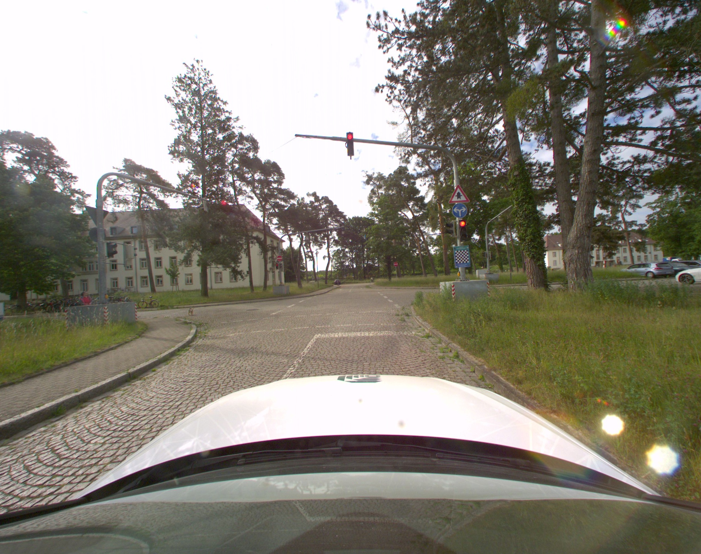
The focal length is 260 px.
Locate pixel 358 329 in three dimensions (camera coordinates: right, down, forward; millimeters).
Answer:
(87, 1530, 7495)

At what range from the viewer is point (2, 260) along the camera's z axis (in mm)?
20210

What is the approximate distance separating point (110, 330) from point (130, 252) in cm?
483

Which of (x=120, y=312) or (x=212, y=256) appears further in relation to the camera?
(x=212, y=256)

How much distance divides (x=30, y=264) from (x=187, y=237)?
13487mm

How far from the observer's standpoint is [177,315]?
51.9 ft

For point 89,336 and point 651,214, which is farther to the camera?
point 651,214

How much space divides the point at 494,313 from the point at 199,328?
428 inches

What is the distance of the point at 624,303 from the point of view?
6.60 m

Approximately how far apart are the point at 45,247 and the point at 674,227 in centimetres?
12550

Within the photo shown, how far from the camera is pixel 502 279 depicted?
27096mm

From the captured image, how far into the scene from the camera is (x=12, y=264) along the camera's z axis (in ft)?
71.6

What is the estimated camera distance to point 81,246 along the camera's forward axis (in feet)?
79.0

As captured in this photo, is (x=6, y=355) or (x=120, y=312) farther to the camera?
(x=120, y=312)

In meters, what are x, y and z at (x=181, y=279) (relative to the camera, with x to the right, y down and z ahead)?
(-33.92, 0.85, 51.18)

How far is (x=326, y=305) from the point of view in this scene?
15162mm

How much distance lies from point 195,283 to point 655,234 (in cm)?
12501

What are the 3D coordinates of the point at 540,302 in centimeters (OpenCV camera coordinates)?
(596, 85, 844)

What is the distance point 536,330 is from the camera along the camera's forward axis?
507 centimetres

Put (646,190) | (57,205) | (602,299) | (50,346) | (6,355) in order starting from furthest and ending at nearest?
(57,205) → (646,190) → (602,299) → (50,346) → (6,355)

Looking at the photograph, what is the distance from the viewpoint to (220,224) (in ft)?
90.8

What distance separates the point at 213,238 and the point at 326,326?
21385 mm

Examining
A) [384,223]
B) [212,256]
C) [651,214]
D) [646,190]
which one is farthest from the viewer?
[651,214]
